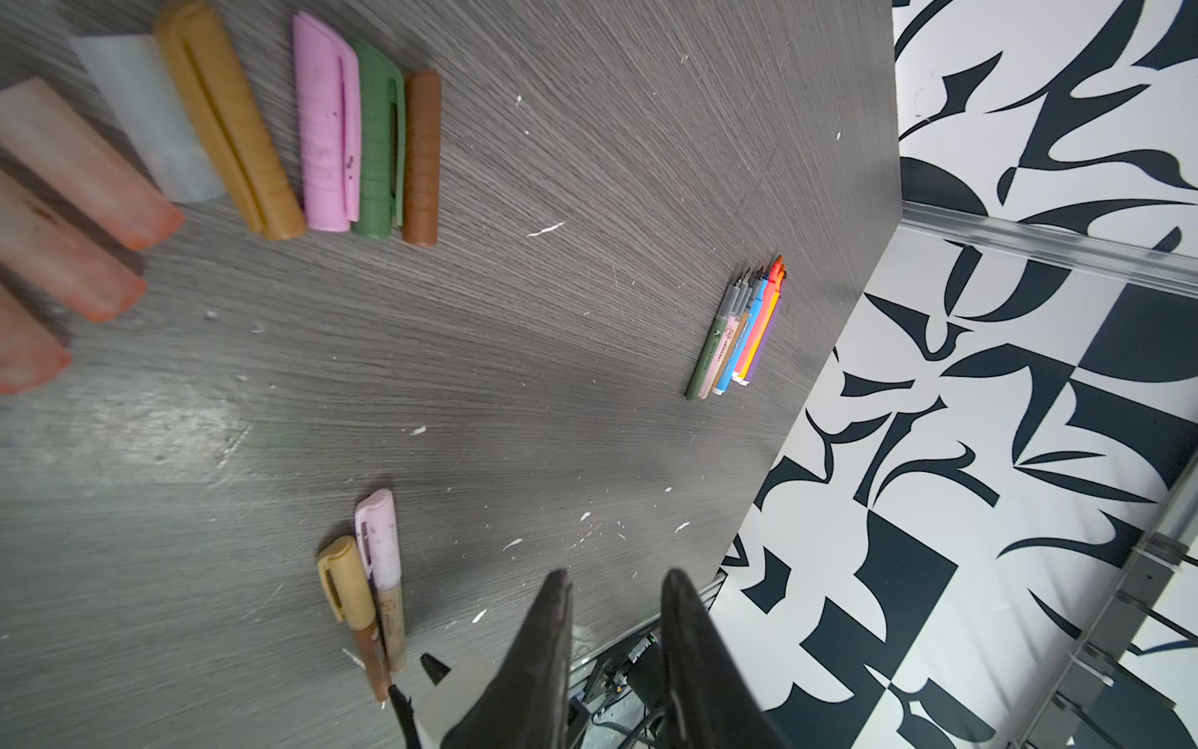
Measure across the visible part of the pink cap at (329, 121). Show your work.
Real size ≈ 1.9 cm
Edge pixels: (299, 123), (360, 119)
Size in the image = √((360 - 299)² + (123 - 119)²) = 61 px
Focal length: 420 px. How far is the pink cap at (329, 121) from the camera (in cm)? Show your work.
Distance from the camera = focal length · real size / size in the image = 420 · 1.9 / 61 = 13.1 cm
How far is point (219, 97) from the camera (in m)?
0.12
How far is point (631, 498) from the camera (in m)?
0.42
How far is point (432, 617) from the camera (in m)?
0.28
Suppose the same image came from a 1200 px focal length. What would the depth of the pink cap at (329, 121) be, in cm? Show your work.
Distance from the camera = focal length · real size / size in the image = 1200 · 1.9 / 61 = 37.4 cm
